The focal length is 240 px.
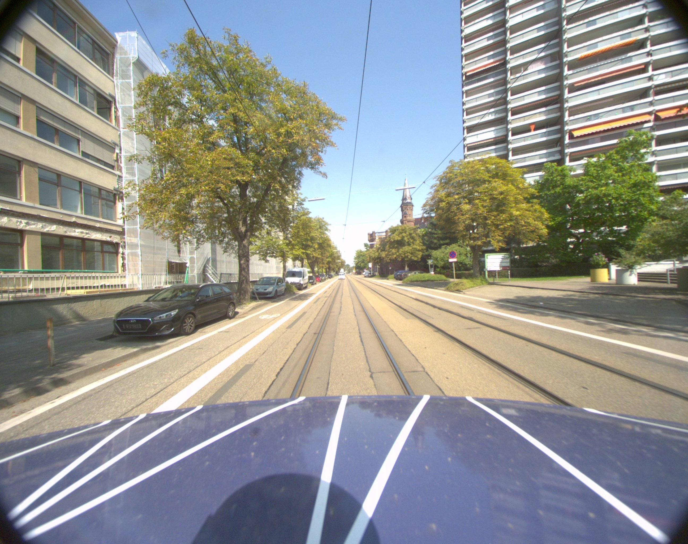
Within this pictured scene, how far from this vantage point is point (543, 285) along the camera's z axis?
17837mm

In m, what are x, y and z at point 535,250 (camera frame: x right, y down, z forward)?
(21.16, -2.70, 26.93)

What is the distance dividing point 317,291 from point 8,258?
26.5 meters

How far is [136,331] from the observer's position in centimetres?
619

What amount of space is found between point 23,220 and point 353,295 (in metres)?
20.3

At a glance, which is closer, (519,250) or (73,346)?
(73,346)

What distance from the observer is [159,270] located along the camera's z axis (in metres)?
24.7

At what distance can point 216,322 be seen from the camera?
9534mm

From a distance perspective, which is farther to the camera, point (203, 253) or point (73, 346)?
point (203, 253)

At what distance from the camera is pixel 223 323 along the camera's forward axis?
30.9 ft

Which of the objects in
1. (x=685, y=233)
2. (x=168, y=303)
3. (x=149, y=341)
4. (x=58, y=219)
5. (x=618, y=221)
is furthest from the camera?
(x=618, y=221)

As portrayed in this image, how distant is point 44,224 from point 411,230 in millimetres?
43256

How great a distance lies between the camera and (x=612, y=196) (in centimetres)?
1941

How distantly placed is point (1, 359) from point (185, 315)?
11.5 feet

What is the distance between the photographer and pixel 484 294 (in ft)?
49.6

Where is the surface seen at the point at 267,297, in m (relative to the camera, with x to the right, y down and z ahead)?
(-5.31, 1.55, 16.37)

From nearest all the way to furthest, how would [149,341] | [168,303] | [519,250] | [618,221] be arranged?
[149,341] < [168,303] < [618,221] < [519,250]

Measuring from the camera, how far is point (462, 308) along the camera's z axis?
10324mm

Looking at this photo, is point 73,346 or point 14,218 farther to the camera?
point 14,218

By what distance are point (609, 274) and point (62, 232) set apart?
134 ft

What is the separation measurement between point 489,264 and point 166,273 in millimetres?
34199

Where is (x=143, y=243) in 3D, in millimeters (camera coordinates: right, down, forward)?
(-18762, -2834, 22417)

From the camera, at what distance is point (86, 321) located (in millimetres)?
8918
